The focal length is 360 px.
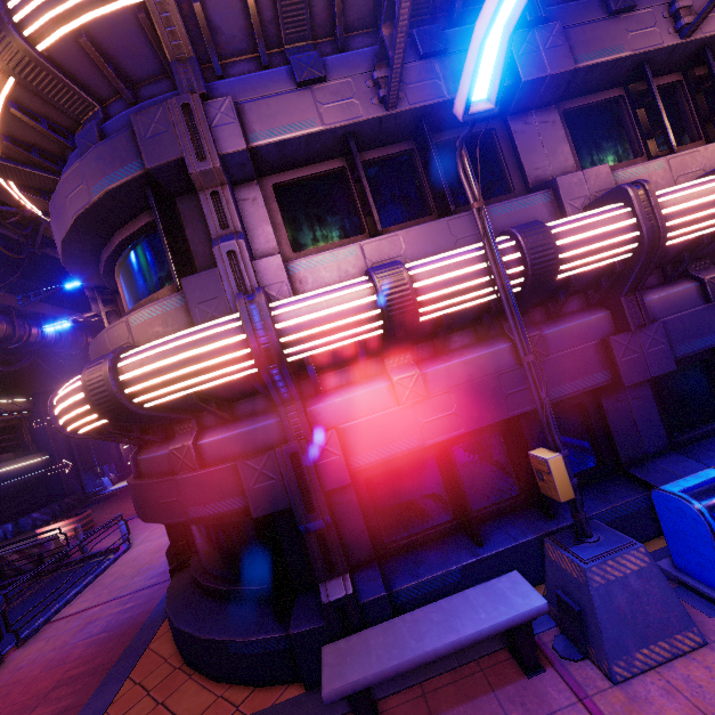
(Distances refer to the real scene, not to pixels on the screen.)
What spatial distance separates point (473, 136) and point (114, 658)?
11066mm

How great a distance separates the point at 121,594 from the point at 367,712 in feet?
27.8

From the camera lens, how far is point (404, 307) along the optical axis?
4.22 m

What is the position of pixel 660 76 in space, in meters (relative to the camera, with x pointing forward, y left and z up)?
(6.37, -5.25, 4.86)

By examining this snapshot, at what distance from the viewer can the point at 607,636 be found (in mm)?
3637

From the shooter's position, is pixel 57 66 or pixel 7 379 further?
pixel 7 379

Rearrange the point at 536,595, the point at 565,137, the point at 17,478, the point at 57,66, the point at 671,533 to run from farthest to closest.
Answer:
1. the point at 17,478
2. the point at 565,137
3. the point at 57,66
4. the point at 671,533
5. the point at 536,595

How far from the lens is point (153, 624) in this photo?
7.22 metres

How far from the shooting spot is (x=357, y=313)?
4235mm

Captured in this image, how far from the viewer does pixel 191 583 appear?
22.1 ft

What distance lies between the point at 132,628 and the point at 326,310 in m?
7.99

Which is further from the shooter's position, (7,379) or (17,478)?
(7,379)

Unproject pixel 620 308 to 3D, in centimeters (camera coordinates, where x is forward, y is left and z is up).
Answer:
(524, -376, 70)

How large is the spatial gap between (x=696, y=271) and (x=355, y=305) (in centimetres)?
550

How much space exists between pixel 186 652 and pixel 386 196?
7845 mm

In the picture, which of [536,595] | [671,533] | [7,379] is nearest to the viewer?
[536,595]

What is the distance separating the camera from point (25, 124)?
17.8 ft

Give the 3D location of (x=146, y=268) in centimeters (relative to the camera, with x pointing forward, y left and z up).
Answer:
(589, 342, 144)

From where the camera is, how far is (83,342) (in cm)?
2510

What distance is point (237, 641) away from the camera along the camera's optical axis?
4918 mm

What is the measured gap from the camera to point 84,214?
17.6 feet

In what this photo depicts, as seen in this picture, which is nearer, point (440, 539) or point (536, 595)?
point (536, 595)

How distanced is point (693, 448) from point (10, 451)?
37508 mm
